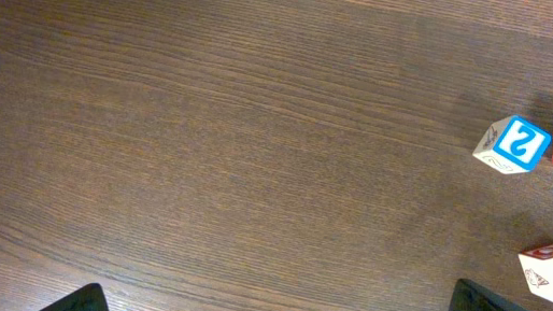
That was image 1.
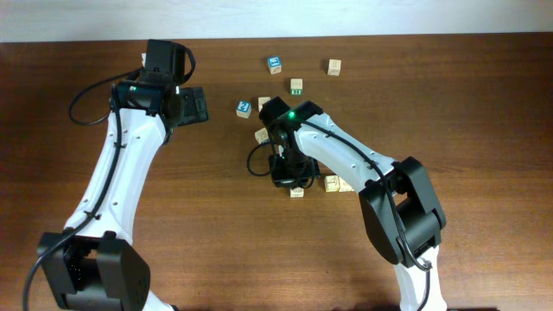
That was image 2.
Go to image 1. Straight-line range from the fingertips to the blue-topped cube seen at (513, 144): 22.2 cm.
